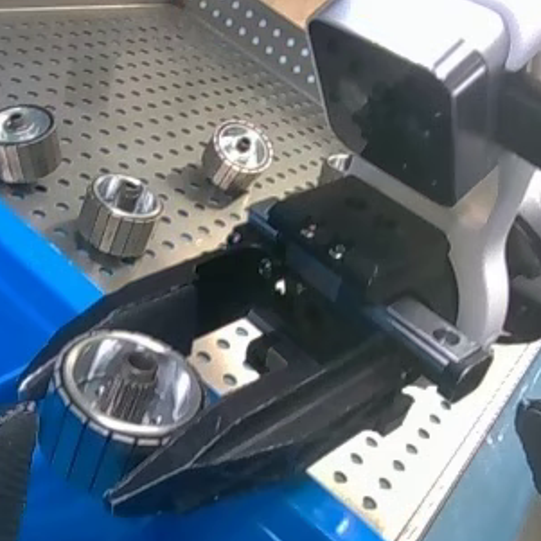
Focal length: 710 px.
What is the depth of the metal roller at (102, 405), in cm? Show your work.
Physical span ~ 3.7 cm
Opposite edges: (46, 455), (169, 347)
Span in the image = sqrt((169 - 46)**2 + (455 - 347)**2) = 164 px
Distance from the camera = focal length * physical span / span in the image = 710 * 3.7 / 164 = 16.0 cm
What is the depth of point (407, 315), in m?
0.167
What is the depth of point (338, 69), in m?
0.154
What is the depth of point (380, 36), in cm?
13.9
